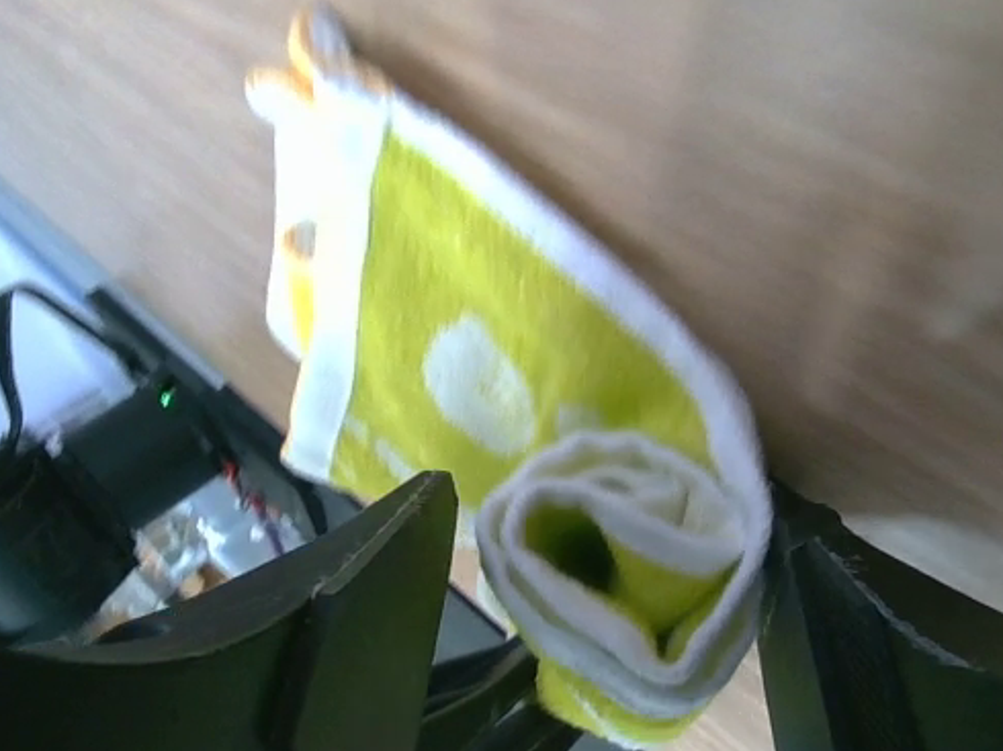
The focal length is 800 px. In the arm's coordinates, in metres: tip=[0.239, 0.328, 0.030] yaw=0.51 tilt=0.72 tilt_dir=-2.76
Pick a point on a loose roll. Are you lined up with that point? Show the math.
Loose roll: at (629, 571)
Where the gripper would land if lowered vertically: (595, 482)
Error right in the picture ≈ 0.018 m
Error up in the picture ≈ 0.001 m
Picture right, in the arm's axes = (cos(yaw), sin(yaw)) = (cos(0.51), sin(0.51)) = (0.873, 0.488)
Picture up, in the arm's axes = (-sin(yaw), cos(yaw)) = (-0.488, 0.873)
Move = error right * picture right + error up * picture up = 0.018 * (0.873, 0.488) + 0.001 * (-0.488, 0.873) = (0.015, 0.010) m
Target = tip + move = (0.239, 0.328) + (0.015, 0.010) = (0.254, 0.338) m
Distance to move = sqrt(0.015^2 + 0.010^2) = 0.018 m
Lined up (within 0.02 m)? 0.018 < 0.02, so yes
